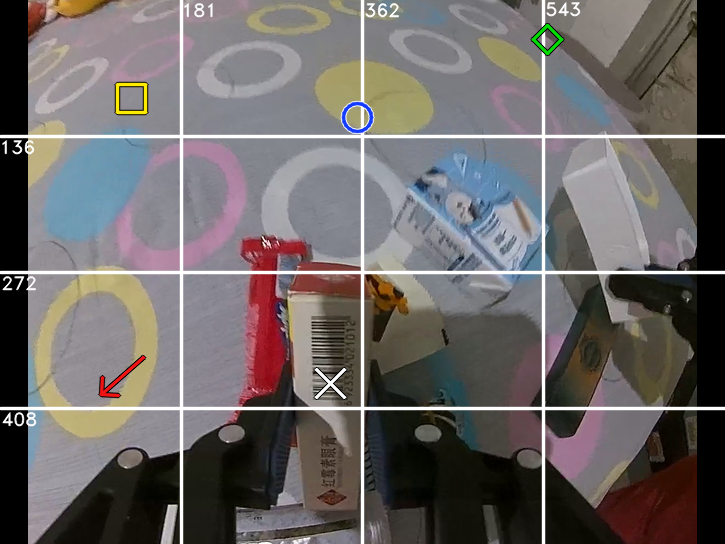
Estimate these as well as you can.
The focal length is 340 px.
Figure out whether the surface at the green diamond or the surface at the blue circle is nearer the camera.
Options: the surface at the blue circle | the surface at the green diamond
the surface at the blue circle
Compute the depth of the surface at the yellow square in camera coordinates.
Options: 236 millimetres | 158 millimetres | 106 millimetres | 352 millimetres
236 millimetres
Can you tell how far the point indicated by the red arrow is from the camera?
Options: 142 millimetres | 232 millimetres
142 millimetres
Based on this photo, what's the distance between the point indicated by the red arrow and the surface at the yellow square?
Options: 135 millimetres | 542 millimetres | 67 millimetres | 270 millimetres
270 millimetres
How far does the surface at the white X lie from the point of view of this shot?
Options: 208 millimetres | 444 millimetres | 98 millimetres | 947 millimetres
98 millimetres
